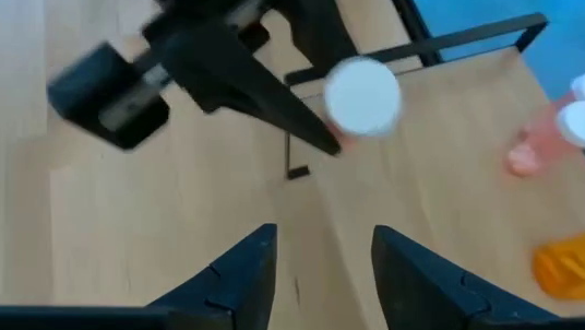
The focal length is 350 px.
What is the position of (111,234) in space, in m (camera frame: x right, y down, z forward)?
(-0.193, 0.074, 0.375)

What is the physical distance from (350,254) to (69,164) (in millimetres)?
349

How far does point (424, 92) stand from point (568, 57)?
1418 millimetres

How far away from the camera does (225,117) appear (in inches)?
16.98

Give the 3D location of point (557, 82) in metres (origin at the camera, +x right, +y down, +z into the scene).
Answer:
(0.924, -0.288, 1.229)

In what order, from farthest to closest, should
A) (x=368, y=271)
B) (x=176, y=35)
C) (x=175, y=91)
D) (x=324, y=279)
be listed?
(x=175, y=91), (x=324, y=279), (x=368, y=271), (x=176, y=35)

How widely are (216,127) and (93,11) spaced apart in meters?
0.257

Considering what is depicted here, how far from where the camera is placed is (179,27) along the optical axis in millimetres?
150

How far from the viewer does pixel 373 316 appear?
0.705 feet

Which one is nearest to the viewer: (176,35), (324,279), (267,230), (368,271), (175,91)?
(267,230)

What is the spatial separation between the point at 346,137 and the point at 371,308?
12.8 cm

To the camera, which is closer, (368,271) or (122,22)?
(368,271)

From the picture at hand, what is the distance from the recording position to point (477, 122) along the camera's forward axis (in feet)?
0.871

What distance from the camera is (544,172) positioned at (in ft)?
0.823

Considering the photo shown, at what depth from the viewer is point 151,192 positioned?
1.290ft

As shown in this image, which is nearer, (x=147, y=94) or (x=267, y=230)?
(x=267, y=230)

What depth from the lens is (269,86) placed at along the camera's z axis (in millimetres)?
151

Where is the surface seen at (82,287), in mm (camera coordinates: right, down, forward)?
(-214, 125, 354)

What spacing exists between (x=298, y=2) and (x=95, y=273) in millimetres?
343

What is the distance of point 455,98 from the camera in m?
0.273

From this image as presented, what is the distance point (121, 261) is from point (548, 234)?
37.9cm

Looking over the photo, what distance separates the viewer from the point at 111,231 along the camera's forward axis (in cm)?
37.6

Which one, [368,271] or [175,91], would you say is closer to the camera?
[368,271]
